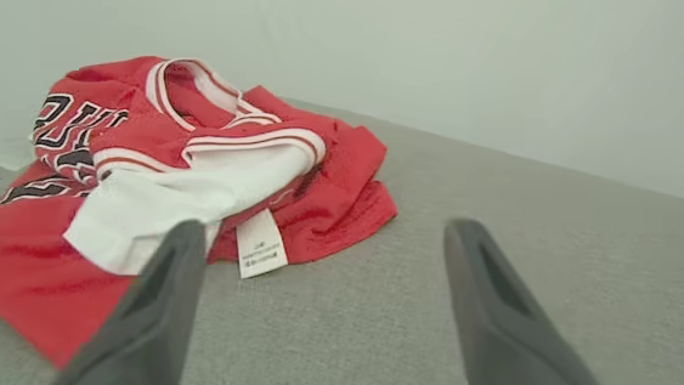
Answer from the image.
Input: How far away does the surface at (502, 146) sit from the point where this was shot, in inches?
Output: That's 28.1 in.
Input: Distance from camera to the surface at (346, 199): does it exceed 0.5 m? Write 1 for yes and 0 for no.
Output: 0
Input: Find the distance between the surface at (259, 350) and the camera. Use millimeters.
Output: 268 mm, roughly.
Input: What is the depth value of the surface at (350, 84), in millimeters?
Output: Maybe 731 mm.
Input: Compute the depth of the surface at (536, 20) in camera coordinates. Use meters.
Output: Depth: 0.656 m.
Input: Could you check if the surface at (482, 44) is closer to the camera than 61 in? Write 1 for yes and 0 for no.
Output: 1
